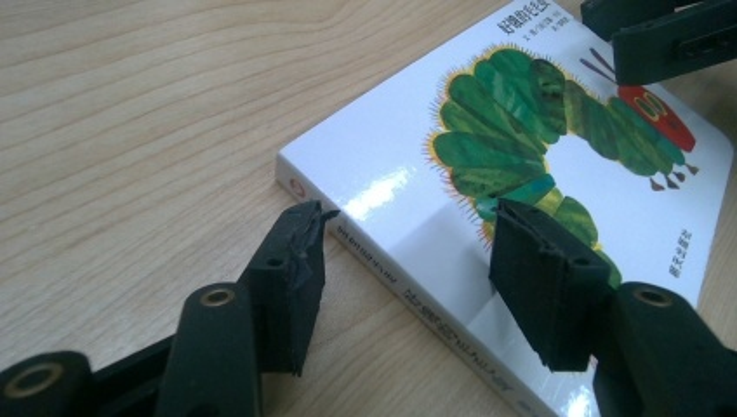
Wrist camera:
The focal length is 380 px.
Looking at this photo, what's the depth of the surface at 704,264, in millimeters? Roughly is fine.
It's 138 mm away.
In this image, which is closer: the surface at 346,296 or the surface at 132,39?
The nearer one is the surface at 346,296.
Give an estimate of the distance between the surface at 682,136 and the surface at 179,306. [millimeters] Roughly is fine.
Close to 216 mm.
